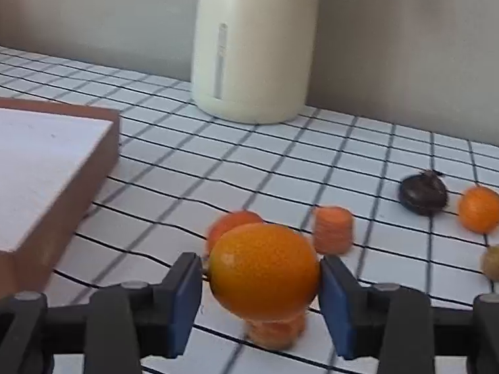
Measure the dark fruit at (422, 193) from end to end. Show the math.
Physical size ≈ 3.5 cm
Edges: (416, 174), (430, 215)
Apparent size = sqrt((430 - 416)^2 + (215 - 174)^2) = 43 px
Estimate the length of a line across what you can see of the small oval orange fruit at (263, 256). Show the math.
Physical size ≈ 2.9 cm
Edges: (263, 222), (263, 320)
Apparent size = 320 - 222 = 98 px
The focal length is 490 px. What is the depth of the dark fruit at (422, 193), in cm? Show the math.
Distance = focal length * physical size / apparent size = 490 * 3.5 / 43 = 39.9 cm
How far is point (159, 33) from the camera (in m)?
0.694
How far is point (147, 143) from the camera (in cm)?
46.5
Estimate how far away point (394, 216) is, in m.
0.383
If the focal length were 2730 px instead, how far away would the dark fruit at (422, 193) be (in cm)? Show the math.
Distance = focal length * physical size / apparent size = 2730 * 3.5 / 43 = 222.2 cm
